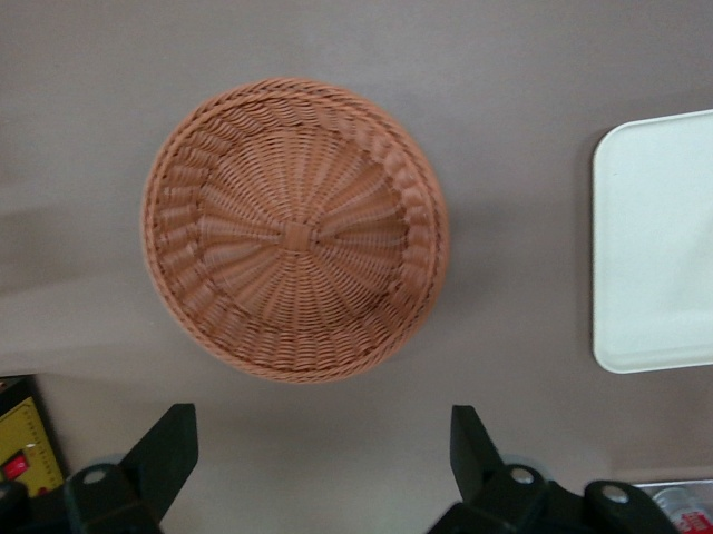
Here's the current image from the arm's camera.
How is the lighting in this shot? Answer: The lighting is soft and fairly dim, with gentle shadows on the surface.
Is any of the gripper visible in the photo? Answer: Yes, its black fingers are.
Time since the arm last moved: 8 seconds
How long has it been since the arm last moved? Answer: 8 seconds
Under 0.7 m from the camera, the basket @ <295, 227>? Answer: yes
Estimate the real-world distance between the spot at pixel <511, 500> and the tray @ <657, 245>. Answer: around 0.445 m
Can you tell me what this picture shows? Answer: A view from above of a round woven basket and part of a white tray on a grey surface, with black gripper fingers and a few partly visible objects along the bottom.
